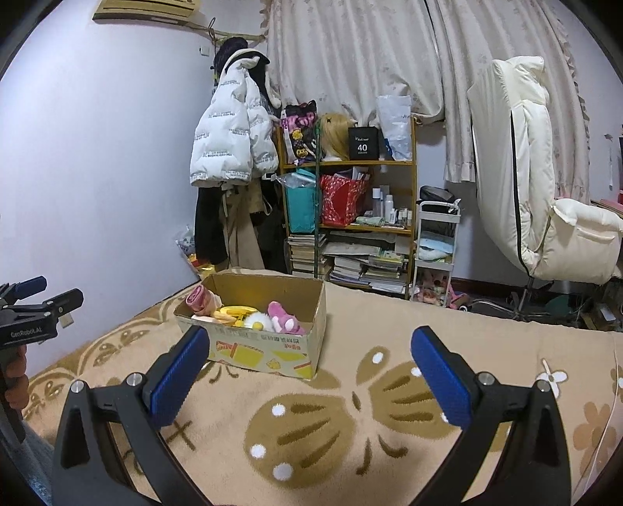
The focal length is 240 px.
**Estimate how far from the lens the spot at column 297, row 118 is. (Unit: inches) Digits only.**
41.3

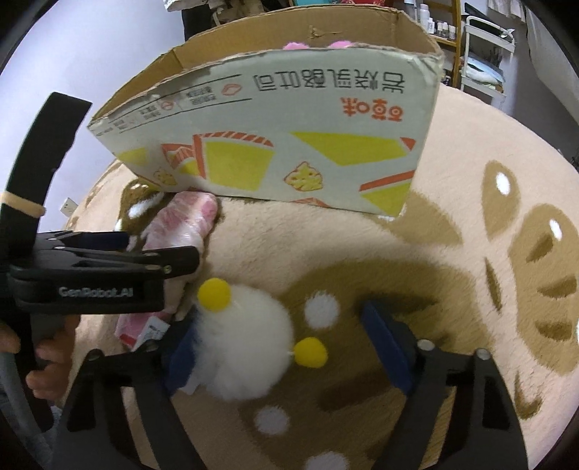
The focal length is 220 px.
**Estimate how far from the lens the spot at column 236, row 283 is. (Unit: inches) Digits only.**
5.6

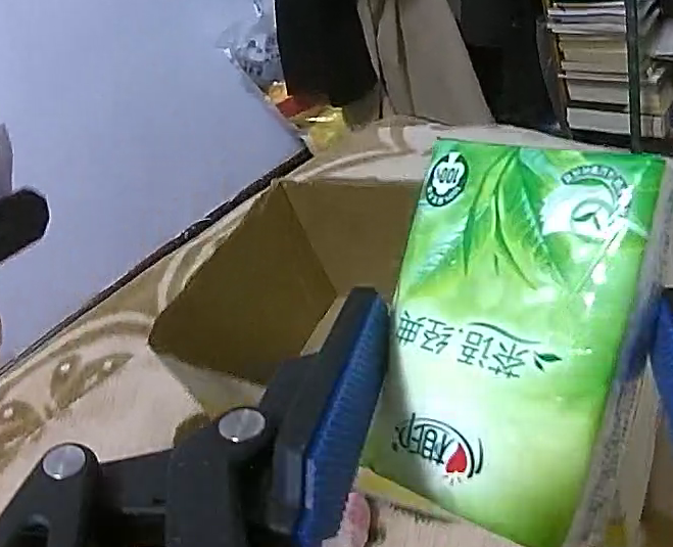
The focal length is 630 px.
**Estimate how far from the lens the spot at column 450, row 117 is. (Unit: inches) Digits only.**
49.2

